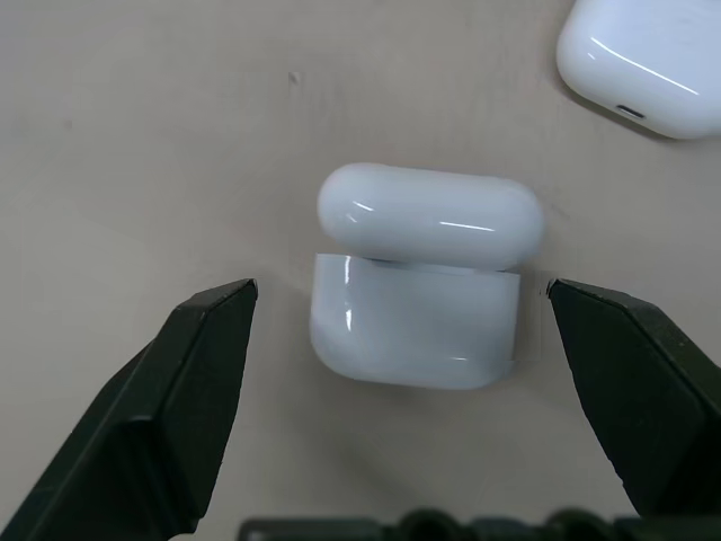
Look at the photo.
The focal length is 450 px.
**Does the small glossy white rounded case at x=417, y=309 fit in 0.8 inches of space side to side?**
No

